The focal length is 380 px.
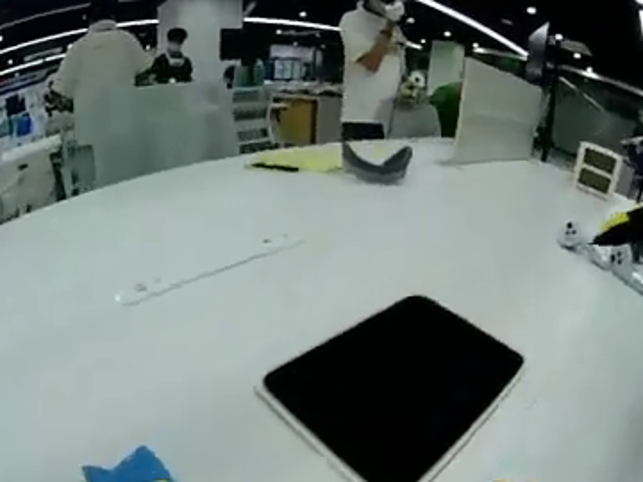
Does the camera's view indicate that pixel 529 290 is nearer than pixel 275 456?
No

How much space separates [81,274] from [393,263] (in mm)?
455

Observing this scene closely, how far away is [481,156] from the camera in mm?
1269

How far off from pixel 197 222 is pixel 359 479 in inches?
20.44

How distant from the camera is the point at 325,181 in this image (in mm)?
879

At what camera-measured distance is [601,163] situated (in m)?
1.145

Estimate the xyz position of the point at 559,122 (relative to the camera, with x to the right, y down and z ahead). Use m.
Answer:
(4.049, -2.296, 5.410)

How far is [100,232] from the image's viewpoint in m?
0.611

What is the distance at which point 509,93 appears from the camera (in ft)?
4.079

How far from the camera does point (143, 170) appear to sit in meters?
0.971

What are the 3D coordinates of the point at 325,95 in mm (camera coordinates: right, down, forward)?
(61, -1998, 4880)

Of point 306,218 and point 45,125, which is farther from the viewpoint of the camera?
point 45,125

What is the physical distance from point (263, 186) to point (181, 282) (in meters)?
0.415

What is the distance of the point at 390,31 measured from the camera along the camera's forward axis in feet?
5.094

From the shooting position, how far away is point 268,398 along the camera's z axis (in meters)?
0.287

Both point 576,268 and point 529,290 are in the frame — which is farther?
point 576,268

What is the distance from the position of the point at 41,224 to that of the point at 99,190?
0.703ft

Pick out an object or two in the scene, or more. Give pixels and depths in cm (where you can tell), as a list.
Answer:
- yellow sheet [302, 159]: 104.9 cm
- dark rectangular mirror [397, 391]
- thin white strip [209, 266]: 49.3 cm
- white table [49, 350]: 32.6 cm
